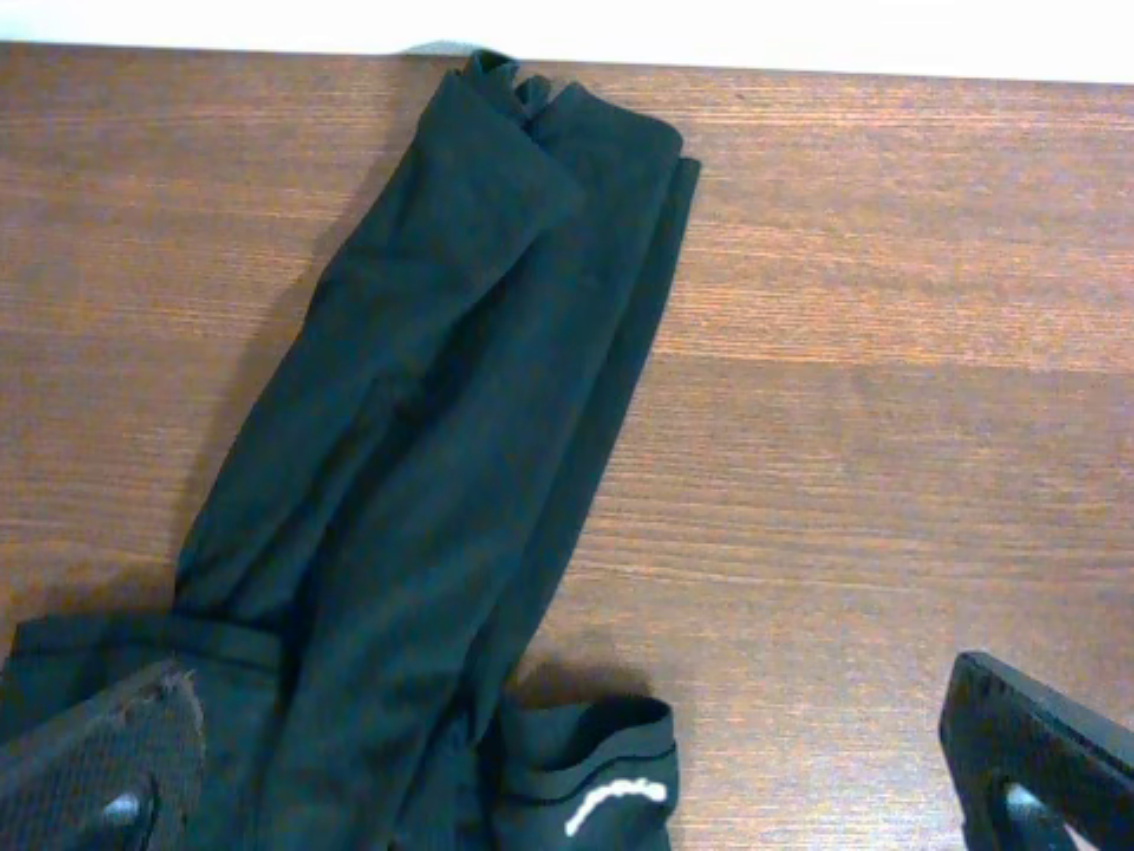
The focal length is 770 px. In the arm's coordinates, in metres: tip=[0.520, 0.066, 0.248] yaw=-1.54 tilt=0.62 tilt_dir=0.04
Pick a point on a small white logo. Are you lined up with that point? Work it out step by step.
Small white logo: pixel (627, 788)
Spot straight below the gripper: (575, 592)
Error right in the image ≈ 0.023 m
Error up in the image ≈ -0.080 m
Image right, in the arm's axes = (cos(yaw), sin(yaw)) = (cos(-1.54), sin(-1.54)) = (0.031, -1.000)
Image up, in the arm's axes = (-sin(yaw), cos(yaw)) = (1.000, 0.031)
Move = error right · image right + error up · image up = 0.023 · (0.031, -1.000) + (-0.080) · (1.000, 0.031) = (-0.079, -0.025) m
New position = tip + move = (0.520, 0.066) + (-0.079, -0.025) = (0.441, 0.041) m
Length of the move = √((-0.079)² + (-0.025)²) = 0.083 m
Lined up (within 0.02 m)? 0.083 ≥ 0.02, so no
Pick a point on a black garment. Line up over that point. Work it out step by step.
Black garment: pixel (374, 559)
Spot straight below the gripper: (575, 592)
Error right in the image ≈ -0.086 m
Error up in the image ≈ 0.014 m
Image right, in the arm's axes = (cos(yaw), sin(yaw)) = (cos(-1.54), sin(-1.54)) = (0.031, -1.000)
Image up, in the arm's axes = (-sin(yaw), cos(yaw)) = (1.000, 0.031)
Move = error right · image right + error up · image up = -0.086 · (0.031, -1.000) + 0.014 · (1.000, 0.031) = (0.011, 0.086) m
New position = tip + move = (0.520, 0.066) + (0.011, 0.086) = (0.531, 0.152) m
Length of the move = √(0.011² + 0.086²) = 0.087 m
Lined up before moving (within 0.02 m)? 0.087 ≥ 0.02, so no
